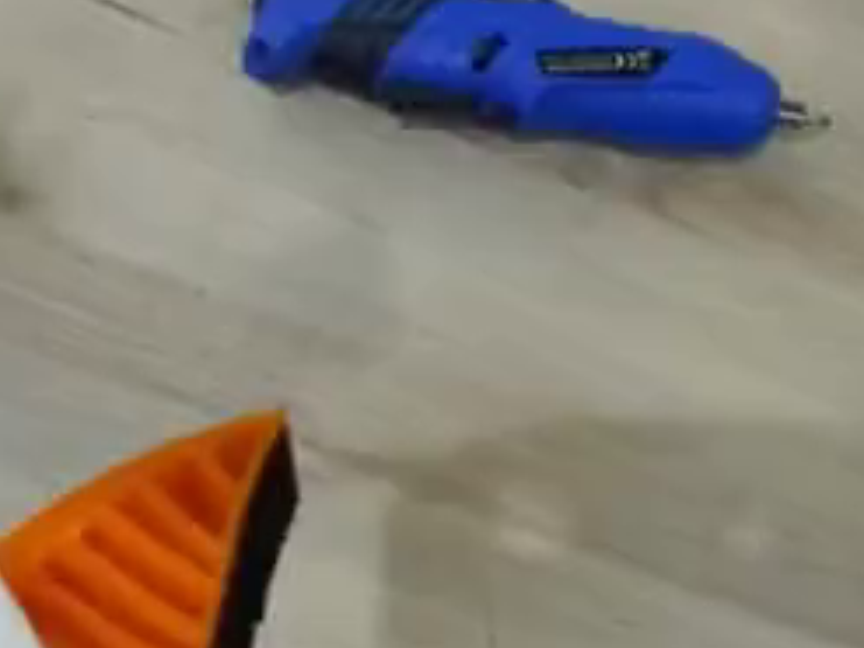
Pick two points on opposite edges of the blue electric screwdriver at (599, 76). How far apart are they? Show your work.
True span: about 23.0 cm
Endpoints: (253, 16), (821, 116)
Apparent span = sqrt((821 - 253)^2 + (116 - 16)^2) = 577 px
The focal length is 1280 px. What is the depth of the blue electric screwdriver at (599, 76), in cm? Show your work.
Depth = focal length * true span / apparent span = 1280 * 23.0 / 577 = 51.0 cm
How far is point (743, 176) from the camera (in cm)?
52.8
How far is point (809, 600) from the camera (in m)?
0.521
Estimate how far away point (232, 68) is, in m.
0.503
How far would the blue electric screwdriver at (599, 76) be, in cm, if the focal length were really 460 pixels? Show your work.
Depth = focal length * true span / apparent span = 460 * 23.0 / 577 = 18.3 cm
